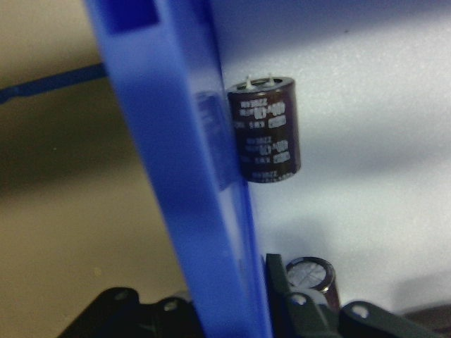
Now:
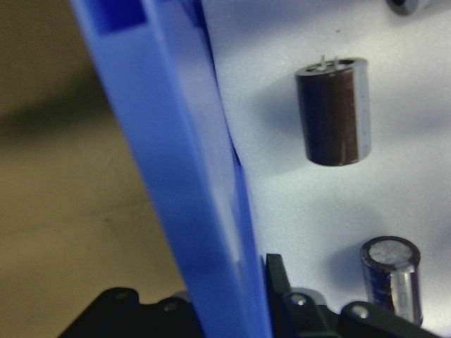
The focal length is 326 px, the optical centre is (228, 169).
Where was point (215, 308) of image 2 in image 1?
moved
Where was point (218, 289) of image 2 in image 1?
moved
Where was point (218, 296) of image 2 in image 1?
moved
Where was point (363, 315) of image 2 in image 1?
on the gripper
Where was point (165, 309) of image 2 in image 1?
on the gripper
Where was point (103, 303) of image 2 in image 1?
on the gripper
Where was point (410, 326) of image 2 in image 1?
on the gripper
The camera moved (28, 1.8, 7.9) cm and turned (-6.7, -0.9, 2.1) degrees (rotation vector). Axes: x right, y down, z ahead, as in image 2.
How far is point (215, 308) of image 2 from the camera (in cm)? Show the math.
Same point in image 1: it moved, so can't triangulate
Estimated depth ≈ 8.6 cm
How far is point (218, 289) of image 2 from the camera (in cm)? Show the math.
Same point in image 1: it moved, so can't triangulate
Estimated depth ≈ 8.4 cm
